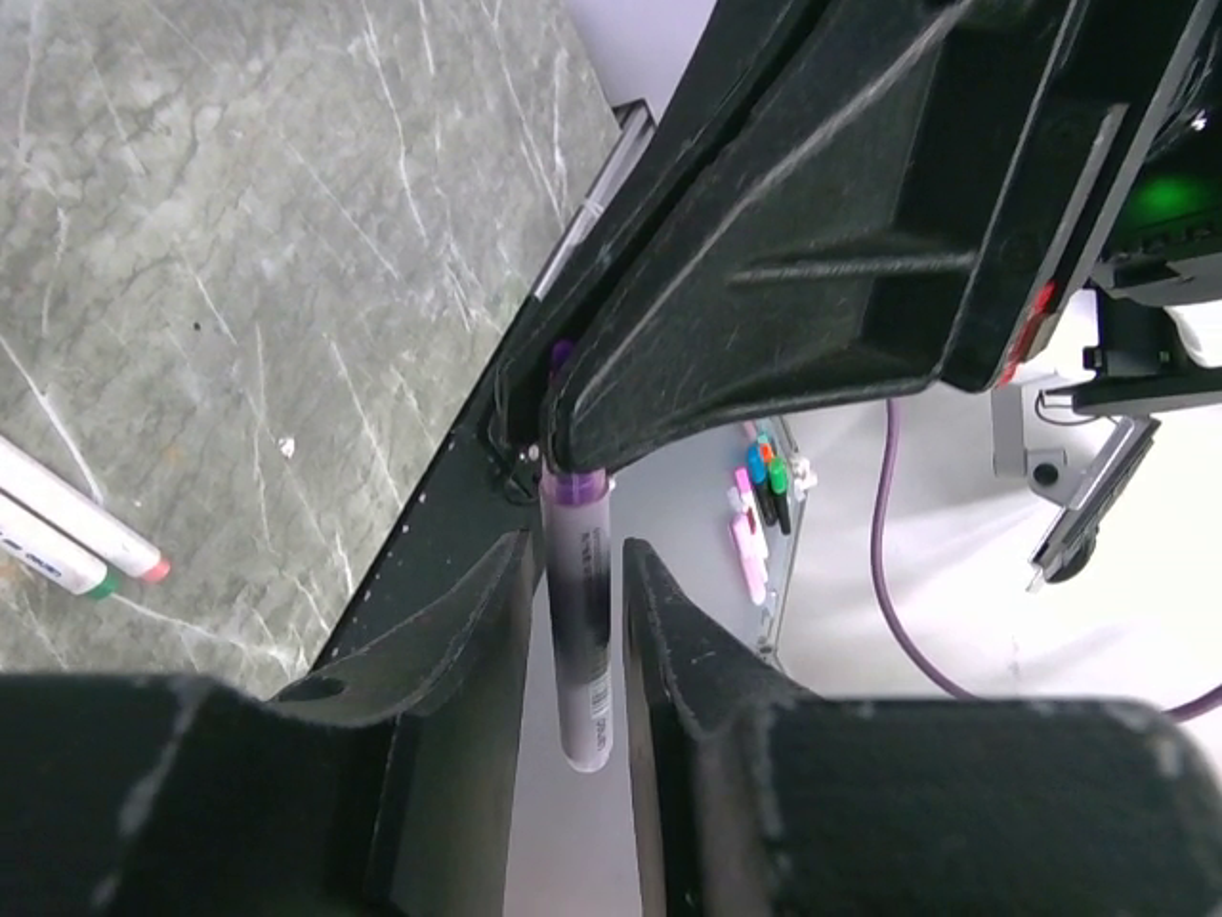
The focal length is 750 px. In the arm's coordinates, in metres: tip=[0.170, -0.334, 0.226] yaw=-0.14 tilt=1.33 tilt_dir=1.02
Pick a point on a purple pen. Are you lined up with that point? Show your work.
Purple pen: pixel (575, 501)
Where the gripper would land if lowered vertically: (80, 574)
Offset right in the picture ≈ -0.032 m (measured in the arm's xy plane; from this camera angle, the point appears right of the landing spot)
Offset up in the picture ≈ 0.005 m
Picture right, in the arm's axes = (cos(yaw), sin(yaw)) = (cos(-0.14), sin(-0.14)) = (0.990, -0.140)
Picture up, in the arm's axes = (-sin(yaw), cos(yaw)) = (0.140, 0.990)
Move = offset right · picture right + offset up · picture up = -0.032 · (0.990, -0.140) + 0.005 · (0.140, 0.990) = (-0.031, 0.009) m
Target = tip + move = (0.170, -0.334) + (-0.031, 0.009) = (0.139, -0.325) m
Distance to move = √((-0.031)² + 0.009²) = 0.032 m
Lined up (within 0.02 m)? 0.032 ≥ 0.02, so no
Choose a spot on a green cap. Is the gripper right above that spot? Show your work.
Green cap: pixel (107, 583)
Where the gripper would land if lowered vertically: (80, 574)
Offset right in the picture ≈ 0.013 m
Offset up in the picture ≈ -0.001 m
Picture right, in the arm's axes = (cos(yaw), sin(yaw)) = (cos(-0.14), sin(-0.14)) = (0.990, -0.140)
Picture up, in the arm's axes = (-sin(yaw), cos(yaw)) = (0.140, 0.990)
Move = offset right · picture right + offset up · picture up = 0.013 · (0.990, -0.140) + (-0.001) · (0.140, 0.990) = (0.013, -0.003) m
Target = tip + move = (0.170, -0.334) + (0.013, -0.003) = (0.183, -0.337) m
Distance to move = √(0.013² + (-0.003)²) = 0.013 m
Lined up (within 0.02 m)? 0.013 < 0.02, so yes
